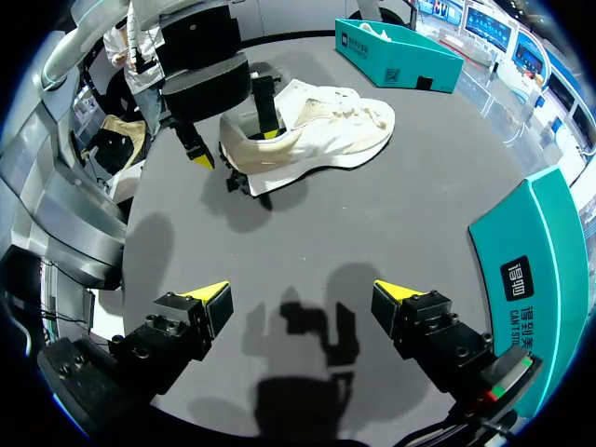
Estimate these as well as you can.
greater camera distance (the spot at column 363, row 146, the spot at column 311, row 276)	spot at column 363, row 146
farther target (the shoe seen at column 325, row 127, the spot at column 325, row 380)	shoe seen at column 325, row 127
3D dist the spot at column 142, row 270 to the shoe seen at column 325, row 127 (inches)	14.6
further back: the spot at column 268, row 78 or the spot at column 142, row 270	spot at column 142, row 270
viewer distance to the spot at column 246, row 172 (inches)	10.4
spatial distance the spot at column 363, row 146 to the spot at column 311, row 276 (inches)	7.8
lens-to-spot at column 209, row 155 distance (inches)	9.1
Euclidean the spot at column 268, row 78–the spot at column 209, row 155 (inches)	4.9
